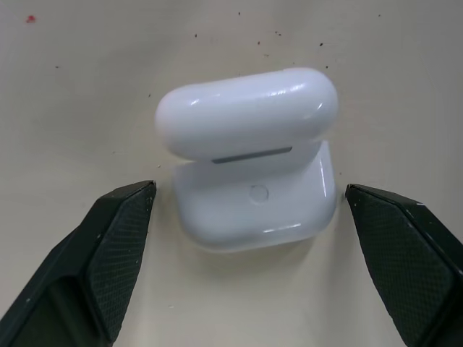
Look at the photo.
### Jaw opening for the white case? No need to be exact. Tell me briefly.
About 51 mm, judging by the image.

